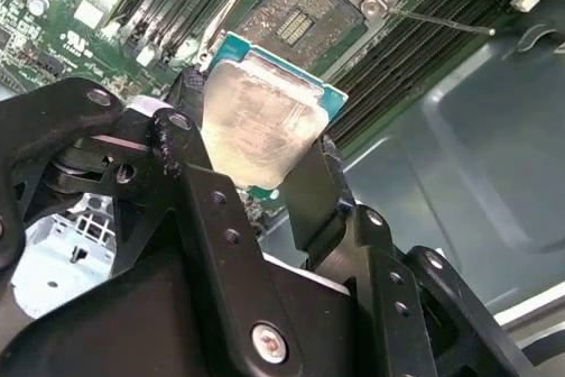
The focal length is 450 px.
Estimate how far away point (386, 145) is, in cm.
27.9
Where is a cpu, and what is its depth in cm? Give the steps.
Location: (266, 112)
Edge pixels: (203, 90), (307, 148)
Apparent span = √((307 − 203)² + (148 − 90)²) = 119 px
Real span ≈ 4.0 cm
Depth = focal length × real span / apparent span = 450 × 4.0 / 119 = 15.1 cm
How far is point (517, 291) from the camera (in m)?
0.16
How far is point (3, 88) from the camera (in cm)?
29.2
